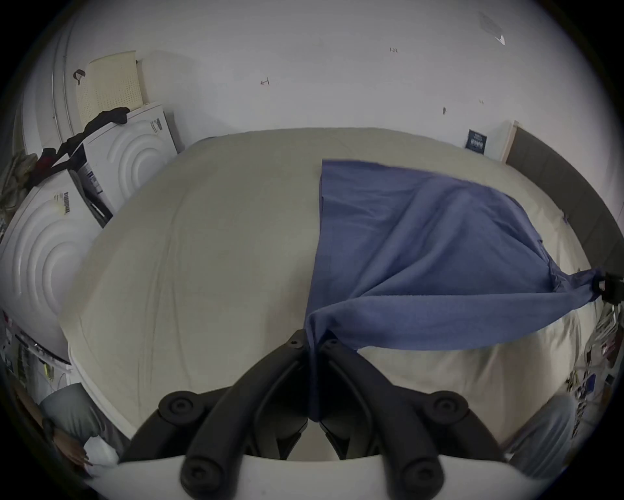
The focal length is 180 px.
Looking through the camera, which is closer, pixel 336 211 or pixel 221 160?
pixel 336 211

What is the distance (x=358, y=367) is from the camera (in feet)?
0.222

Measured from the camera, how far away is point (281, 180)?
366mm

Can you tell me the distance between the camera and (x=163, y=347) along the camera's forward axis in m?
0.154

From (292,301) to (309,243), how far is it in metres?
0.086

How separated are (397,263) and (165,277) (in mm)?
314

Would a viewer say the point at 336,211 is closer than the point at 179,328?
No

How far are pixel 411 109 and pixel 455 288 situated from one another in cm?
104.8

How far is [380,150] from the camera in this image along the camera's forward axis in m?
0.481

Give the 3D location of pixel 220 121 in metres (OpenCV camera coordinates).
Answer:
(-0.530, -0.747, 0.814)

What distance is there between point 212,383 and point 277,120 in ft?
3.588

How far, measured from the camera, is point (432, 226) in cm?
20.6

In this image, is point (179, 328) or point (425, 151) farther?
point (425, 151)

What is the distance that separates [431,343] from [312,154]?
0.488m

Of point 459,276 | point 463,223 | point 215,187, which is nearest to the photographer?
point 459,276

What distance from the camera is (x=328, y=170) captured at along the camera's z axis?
33.1 centimetres

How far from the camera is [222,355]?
157 mm

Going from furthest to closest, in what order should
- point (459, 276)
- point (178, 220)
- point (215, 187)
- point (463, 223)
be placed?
point (215, 187) > point (178, 220) > point (463, 223) > point (459, 276)

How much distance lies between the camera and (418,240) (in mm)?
195

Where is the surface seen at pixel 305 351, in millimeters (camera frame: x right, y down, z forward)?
(-3, 52, 86)

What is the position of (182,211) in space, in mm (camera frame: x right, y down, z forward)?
(-277, -85, 328)

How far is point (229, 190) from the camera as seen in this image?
1.185 feet

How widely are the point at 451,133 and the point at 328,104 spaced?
2.498ft
